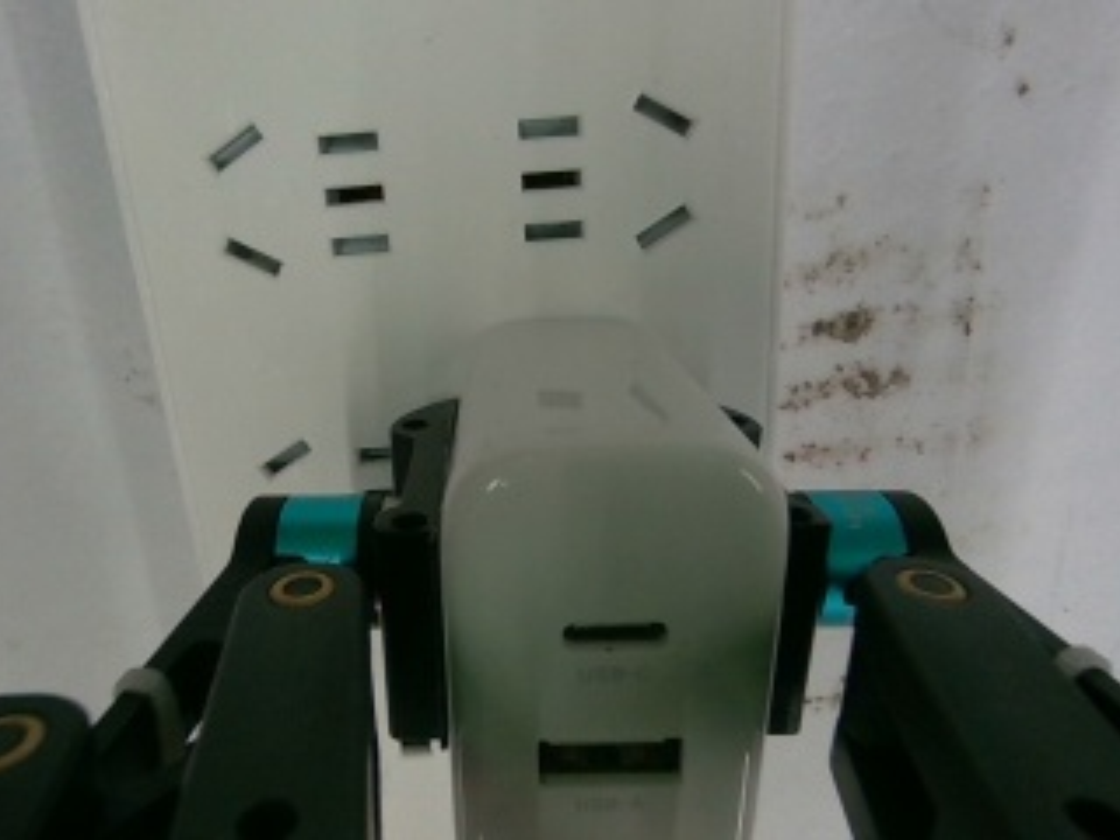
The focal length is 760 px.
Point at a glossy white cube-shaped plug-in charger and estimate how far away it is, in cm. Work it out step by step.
Pixel: (617, 526)
Endpoints: (442, 579), (782, 579)
Apparent size = 782 - 442 = 340 px
True size ≈ 3.0 cm
Depth = focal length · true size / apparent size = 760 · 3.0 / 340 = 6.7 cm
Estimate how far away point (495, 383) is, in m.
0.076
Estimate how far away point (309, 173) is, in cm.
9.6
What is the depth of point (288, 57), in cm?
9.2
